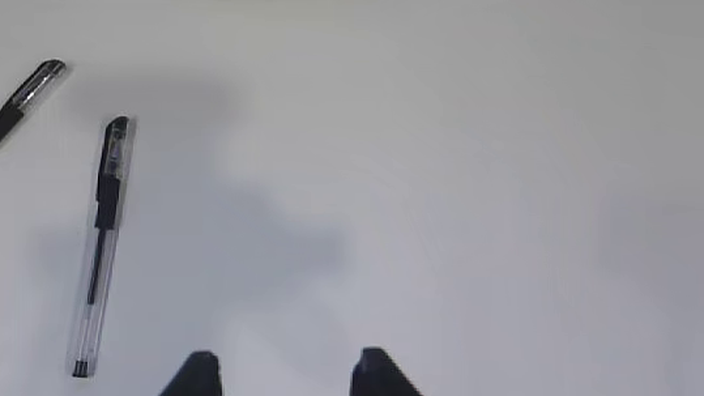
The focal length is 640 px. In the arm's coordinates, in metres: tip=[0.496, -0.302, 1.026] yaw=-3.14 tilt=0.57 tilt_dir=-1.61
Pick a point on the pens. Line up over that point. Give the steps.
Pens: pixel (101, 243)
Where the gripper would land: (265, 343)
Gap right in the image ≈ -0.093 m
Gap up in the image ≈ 0.057 m
Image right, in the arm's axes = (cos(yaw), sin(yaw)) = (cos(-3.14), sin(-3.14)) = (-1.000, -0.002)
Image up, in the arm's axes = (-sin(yaw), cos(yaw)) = (0.002, -1.000)
Move = gap right · image right + gap up · image up = -0.093 · (-1.000, -0.002) + 0.057 · (0.002, -1.000) = (0.093, -0.057) m
Target = tip + move = (0.496, -0.302) + (0.093, -0.057) = (0.589, -0.359) m
Length of the move = √(0.093² + (-0.057)²) = 0.109 m
Lined up already (within 0.02 m)? 0.109 ≥ 0.02, so no
